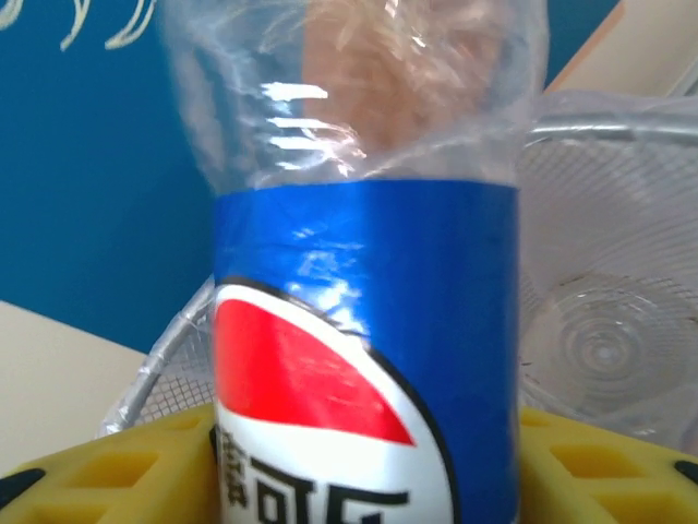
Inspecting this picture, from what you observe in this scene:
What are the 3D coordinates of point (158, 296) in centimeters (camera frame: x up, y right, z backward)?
(-1.8, -9.8, -22.0)

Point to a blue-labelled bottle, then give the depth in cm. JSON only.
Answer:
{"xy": [365, 273], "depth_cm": 5.6}

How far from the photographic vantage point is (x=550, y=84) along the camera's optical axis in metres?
0.328

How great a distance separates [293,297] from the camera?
5.8 centimetres

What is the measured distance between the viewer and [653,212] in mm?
117

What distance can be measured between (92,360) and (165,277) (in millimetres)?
56

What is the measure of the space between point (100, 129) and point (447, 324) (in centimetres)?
17.3

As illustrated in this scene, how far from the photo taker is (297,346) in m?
0.057

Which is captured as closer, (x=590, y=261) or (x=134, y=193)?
(x=590, y=261)

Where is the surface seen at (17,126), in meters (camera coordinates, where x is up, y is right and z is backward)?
(0.050, -0.122, -0.157)

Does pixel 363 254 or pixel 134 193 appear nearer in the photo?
pixel 363 254

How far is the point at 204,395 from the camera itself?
0.178 m

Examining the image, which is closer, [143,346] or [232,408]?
[232,408]

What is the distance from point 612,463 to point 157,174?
192 mm

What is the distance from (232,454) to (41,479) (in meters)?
0.027

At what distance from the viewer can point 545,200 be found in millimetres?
134

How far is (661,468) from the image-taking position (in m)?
0.061

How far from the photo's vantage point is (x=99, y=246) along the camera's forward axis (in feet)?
0.631
